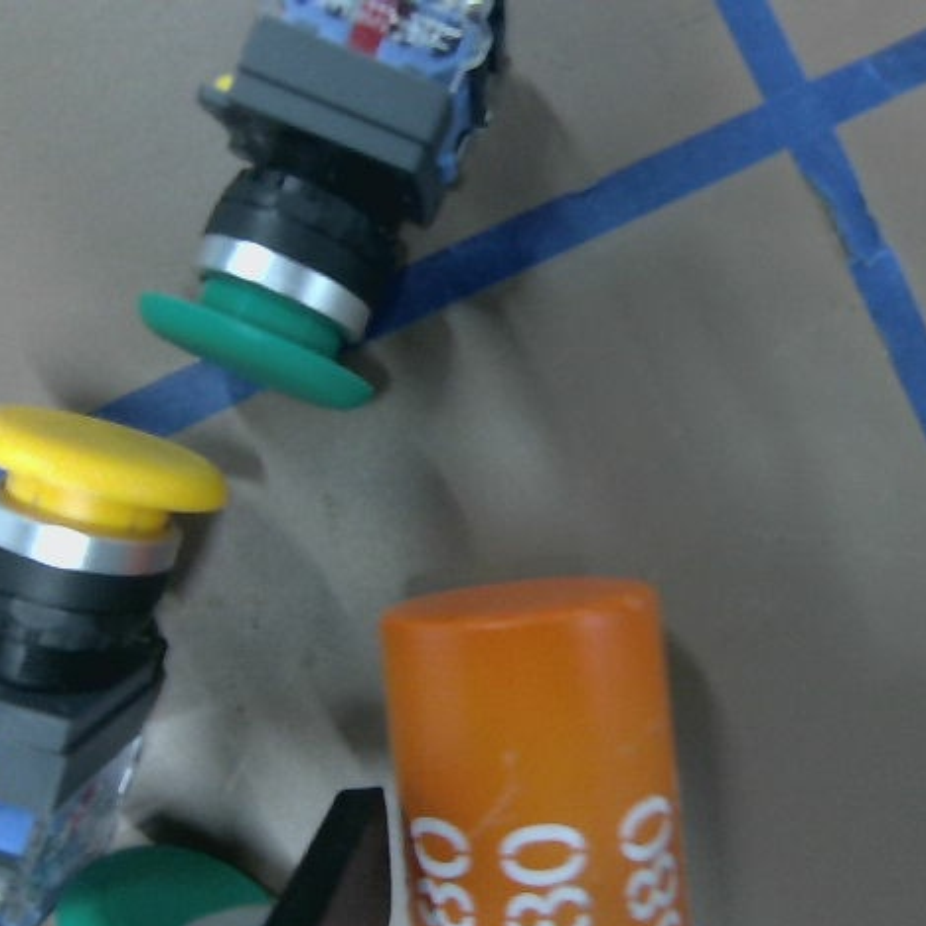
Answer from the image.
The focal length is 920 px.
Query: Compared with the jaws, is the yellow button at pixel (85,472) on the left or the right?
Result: My answer: left.
